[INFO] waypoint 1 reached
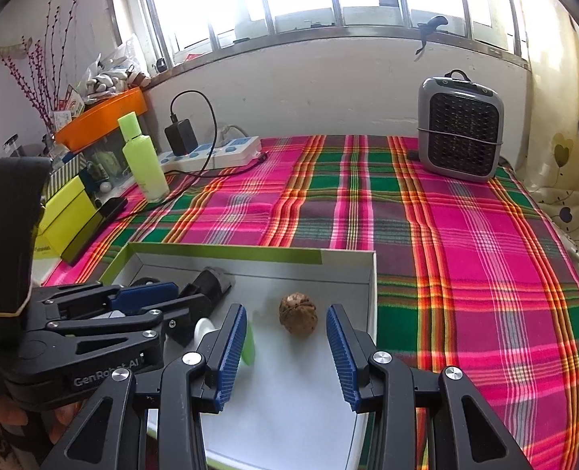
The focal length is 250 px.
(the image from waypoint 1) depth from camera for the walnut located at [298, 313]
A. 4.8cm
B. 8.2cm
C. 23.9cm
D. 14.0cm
D

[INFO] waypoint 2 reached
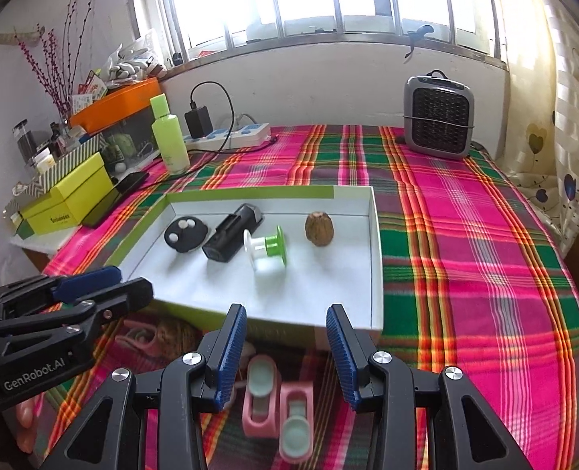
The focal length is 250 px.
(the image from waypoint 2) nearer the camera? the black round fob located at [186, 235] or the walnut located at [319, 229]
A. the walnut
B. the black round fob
A

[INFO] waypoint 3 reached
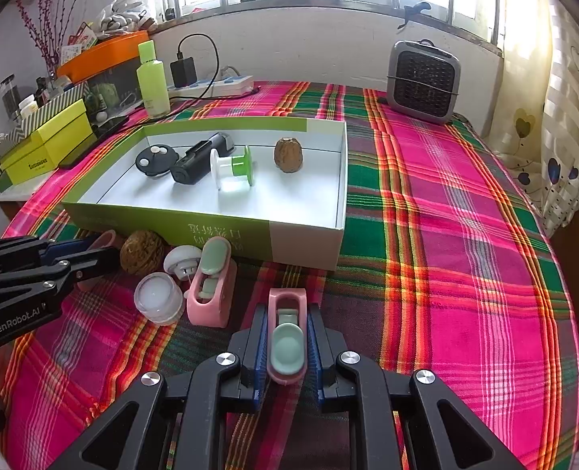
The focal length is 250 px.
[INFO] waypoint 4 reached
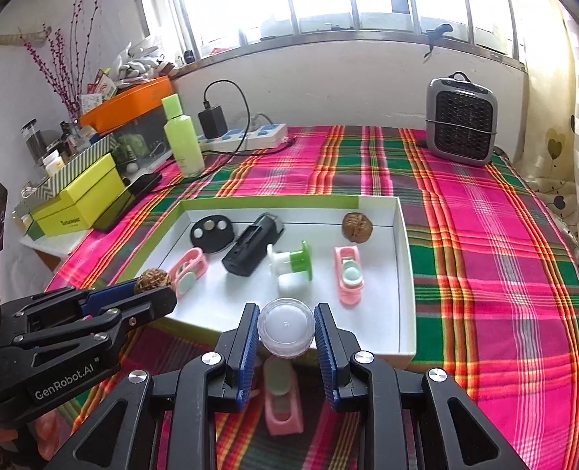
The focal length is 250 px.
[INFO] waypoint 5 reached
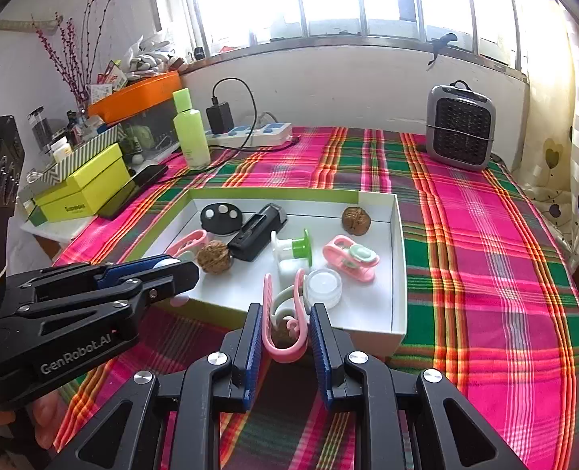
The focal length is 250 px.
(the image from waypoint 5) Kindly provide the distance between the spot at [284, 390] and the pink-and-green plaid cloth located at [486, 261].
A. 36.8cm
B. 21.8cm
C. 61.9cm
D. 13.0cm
B

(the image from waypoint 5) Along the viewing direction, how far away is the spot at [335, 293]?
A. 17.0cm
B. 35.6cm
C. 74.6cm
A

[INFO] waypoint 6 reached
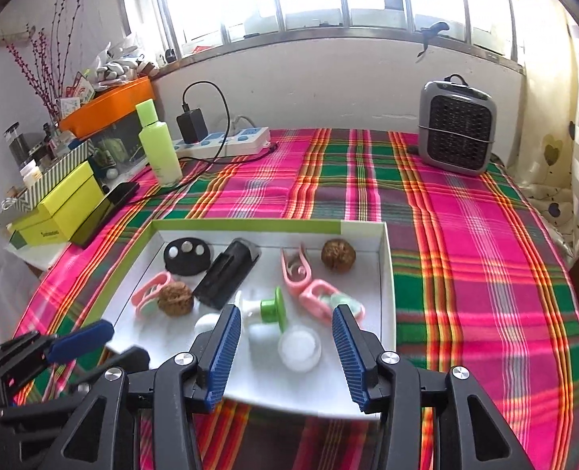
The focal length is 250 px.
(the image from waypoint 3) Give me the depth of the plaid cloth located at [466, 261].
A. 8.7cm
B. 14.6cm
B

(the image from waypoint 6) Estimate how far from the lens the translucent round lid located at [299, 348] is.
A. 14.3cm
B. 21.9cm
A

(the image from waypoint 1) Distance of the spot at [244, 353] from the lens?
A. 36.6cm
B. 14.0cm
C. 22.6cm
B

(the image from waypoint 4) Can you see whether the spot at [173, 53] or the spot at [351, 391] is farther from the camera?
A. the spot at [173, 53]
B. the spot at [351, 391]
A

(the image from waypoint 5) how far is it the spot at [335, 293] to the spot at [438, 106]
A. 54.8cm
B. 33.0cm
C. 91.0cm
B

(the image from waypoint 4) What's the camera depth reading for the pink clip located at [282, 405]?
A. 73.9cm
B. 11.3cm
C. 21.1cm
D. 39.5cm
B

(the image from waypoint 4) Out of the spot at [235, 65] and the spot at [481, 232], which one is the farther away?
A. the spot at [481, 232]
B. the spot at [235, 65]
B

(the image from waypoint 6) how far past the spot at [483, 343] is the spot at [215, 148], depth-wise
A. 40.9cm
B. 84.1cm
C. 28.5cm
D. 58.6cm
C

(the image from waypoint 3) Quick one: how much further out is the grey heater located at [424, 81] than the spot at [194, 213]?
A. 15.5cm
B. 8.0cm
A

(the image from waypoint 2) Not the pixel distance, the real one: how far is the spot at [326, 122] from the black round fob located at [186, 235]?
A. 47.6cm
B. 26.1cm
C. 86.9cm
A

